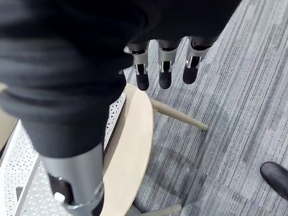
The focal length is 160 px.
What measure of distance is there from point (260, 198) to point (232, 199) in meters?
0.079

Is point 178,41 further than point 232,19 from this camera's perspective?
No

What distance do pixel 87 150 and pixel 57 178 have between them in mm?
17

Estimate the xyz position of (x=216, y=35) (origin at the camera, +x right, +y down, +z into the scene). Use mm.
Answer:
(43, -43, 97)

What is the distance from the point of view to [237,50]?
65.8 centimetres

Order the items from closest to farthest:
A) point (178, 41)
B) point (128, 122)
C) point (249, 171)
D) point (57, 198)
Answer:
point (57, 198) → point (178, 41) → point (128, 122) → point (249, 171)

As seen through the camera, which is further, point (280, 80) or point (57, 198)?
point (280, 80)

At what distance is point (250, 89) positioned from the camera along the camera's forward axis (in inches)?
23.73

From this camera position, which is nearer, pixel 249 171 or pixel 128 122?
pixel 128 122

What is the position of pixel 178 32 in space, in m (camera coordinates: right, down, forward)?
(0.018, -0.039, 0.084)

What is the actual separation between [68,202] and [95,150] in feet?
0.085

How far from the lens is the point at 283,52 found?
1.912 feet

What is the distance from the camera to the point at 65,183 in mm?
63

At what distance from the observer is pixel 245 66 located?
2.068 feet

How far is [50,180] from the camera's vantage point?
64 millimetres

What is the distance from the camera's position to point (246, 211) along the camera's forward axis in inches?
20.10

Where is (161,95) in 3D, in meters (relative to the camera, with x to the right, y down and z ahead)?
(0.083, -0.061, 0.761)

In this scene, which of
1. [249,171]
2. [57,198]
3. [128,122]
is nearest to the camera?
[57,198]

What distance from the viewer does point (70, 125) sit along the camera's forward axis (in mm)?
52

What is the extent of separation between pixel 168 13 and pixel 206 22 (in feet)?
0.073

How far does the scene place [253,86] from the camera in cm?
60.0

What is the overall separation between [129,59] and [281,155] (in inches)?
25.89

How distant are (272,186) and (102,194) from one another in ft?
2.066
